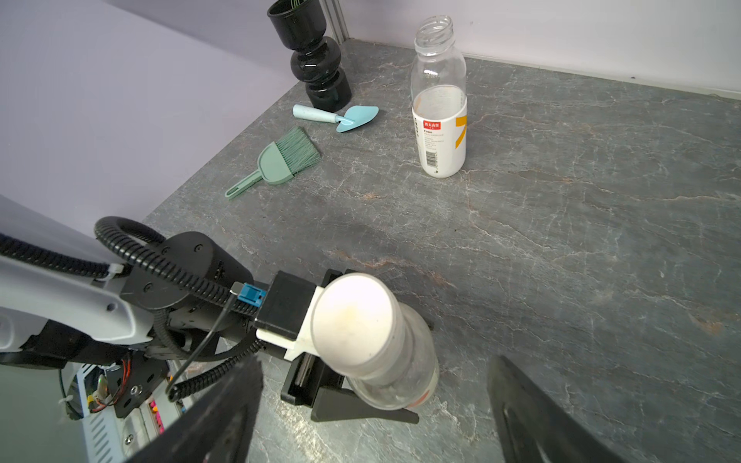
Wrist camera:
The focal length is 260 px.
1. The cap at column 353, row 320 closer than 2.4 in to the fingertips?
Yes.
